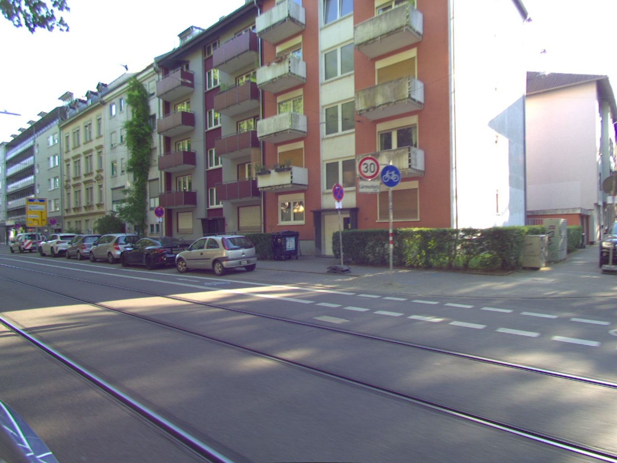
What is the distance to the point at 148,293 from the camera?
10242 mm

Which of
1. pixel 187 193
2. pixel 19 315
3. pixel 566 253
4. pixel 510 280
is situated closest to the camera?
pixel 19 315

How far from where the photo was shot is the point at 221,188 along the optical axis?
2434 centimetres

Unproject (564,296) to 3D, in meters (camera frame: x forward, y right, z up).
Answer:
(8.19, 5.54, -1.37)

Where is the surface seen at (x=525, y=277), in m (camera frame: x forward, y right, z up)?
(11.09, 6.33, -1.32)

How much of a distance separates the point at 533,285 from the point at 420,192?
23.2ft

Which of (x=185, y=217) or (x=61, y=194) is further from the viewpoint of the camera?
(x=61, y=194)

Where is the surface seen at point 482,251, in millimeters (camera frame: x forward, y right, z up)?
(11928, 5449, -606)

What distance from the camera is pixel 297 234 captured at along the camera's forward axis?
68.2ft

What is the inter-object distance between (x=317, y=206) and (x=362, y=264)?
18.6 feet

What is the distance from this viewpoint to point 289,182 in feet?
64.0

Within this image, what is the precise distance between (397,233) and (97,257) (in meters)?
17.3

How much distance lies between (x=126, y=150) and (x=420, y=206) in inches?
1160

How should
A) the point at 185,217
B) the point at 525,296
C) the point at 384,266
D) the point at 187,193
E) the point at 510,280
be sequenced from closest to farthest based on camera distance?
the point at 525,296 < the point at 510,280 < the point at 384,266 < the point at 187,193 < the point at 185,217

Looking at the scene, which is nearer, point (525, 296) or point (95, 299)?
point (525, 296)

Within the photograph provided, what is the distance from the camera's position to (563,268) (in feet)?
44.6

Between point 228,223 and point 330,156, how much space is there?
963 cm

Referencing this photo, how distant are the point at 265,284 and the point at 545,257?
30.2 feet

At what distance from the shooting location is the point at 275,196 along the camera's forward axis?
72.0ft

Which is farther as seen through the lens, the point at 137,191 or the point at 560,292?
the point at 137,191

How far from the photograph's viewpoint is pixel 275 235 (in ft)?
59.0

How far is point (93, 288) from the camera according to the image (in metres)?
11.5

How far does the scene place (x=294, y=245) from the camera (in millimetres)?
18477
